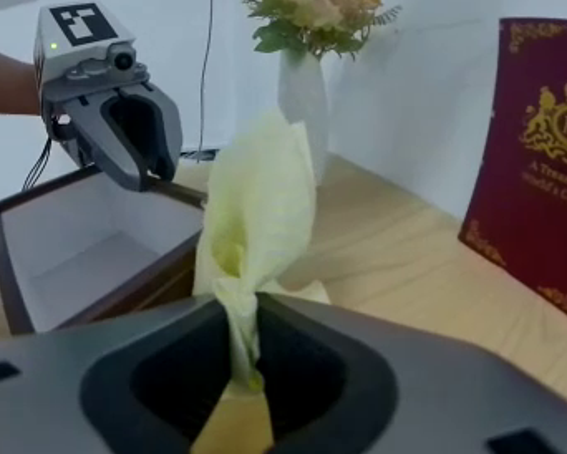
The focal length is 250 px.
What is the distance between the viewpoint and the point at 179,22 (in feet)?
2.014

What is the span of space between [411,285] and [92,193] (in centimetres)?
32.1

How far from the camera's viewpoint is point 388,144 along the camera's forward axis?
37.7cm

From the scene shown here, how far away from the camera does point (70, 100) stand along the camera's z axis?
14.1 centimetres

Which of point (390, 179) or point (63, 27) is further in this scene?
point (390, 179)

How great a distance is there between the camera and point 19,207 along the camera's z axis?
15.4 centimetres

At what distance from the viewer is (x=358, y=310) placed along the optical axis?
201mm

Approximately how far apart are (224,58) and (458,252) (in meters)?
0.881

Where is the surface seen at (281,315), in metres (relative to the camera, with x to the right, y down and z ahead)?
(0.000, 0.033, 0.095)

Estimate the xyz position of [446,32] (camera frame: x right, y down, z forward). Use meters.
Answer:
(0.210, -0.218, 0.223)

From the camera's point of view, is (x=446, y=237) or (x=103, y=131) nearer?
(x=103, y=131)

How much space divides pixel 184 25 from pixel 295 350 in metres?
0.957

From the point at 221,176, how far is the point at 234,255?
0.039m

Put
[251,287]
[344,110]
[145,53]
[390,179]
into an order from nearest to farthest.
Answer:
[251,287], [390,179], [344,110], [145,53]

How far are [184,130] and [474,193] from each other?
0.870m

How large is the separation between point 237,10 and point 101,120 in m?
0.818

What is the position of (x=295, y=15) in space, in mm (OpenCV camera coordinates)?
(24, -246, 231)

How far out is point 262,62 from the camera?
64.0 centimetres

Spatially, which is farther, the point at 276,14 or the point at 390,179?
the point at 390,179

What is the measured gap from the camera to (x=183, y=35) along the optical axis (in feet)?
2.106

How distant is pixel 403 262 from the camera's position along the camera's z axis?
0.802 ft

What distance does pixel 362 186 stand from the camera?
15.02 inches

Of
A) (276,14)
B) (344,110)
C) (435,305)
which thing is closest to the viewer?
(435,305)
